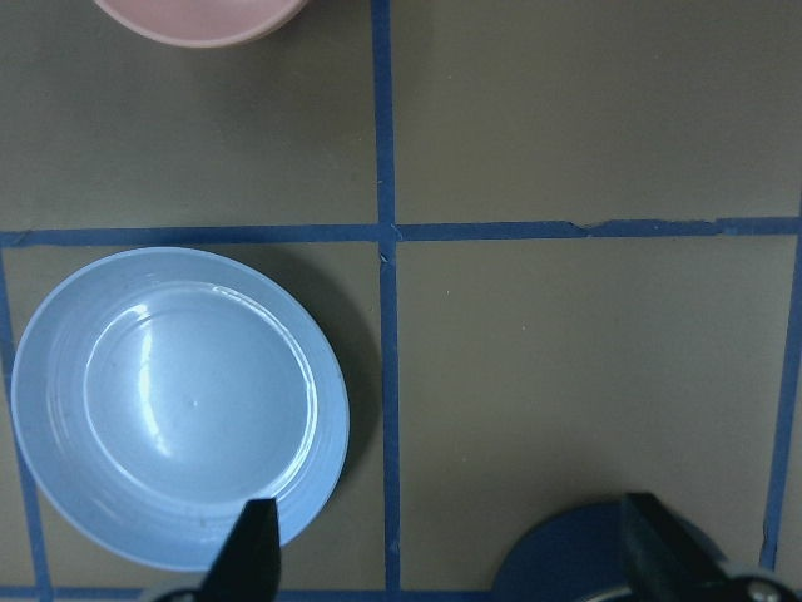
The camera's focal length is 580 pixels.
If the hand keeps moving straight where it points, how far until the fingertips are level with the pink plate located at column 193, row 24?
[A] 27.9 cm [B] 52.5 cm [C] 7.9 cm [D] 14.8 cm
[D]
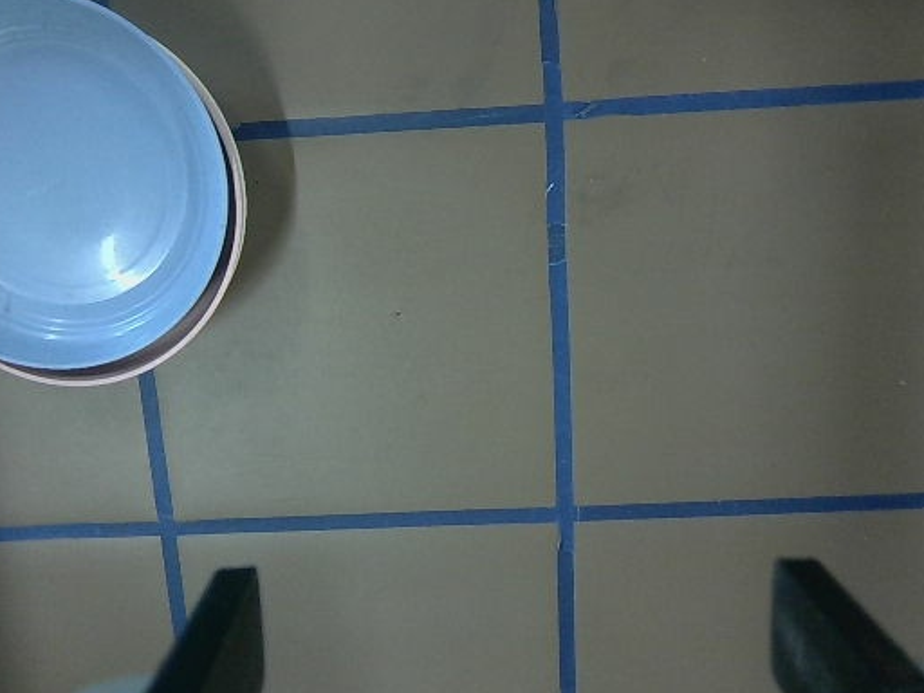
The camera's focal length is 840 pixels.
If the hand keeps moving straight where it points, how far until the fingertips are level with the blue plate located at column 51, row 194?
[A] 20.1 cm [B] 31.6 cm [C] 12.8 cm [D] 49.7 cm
[B]
